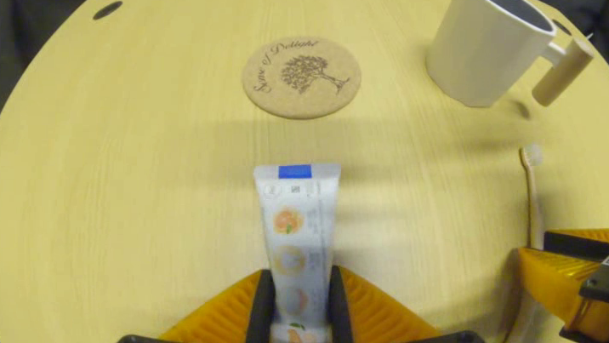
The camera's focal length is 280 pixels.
In terms of depth, which comes first from the camera: the spot at (367, 29) or the spot at (391, 220)?

the spot at (391, 220)

Depth estimate for the spot at (515, 251), please. I need it in cm.

14.1 centimetres

depth check: the spot at (484, 111) beyond the spot at (243, 217)? Yes or no?

yes

Estimate how far from the lens the spot at (446, 203) is. I need it in cm.

15.7 centimetres

Give me the depth of the spot at (496, 28). I need it in cm.

11.8 centimetres

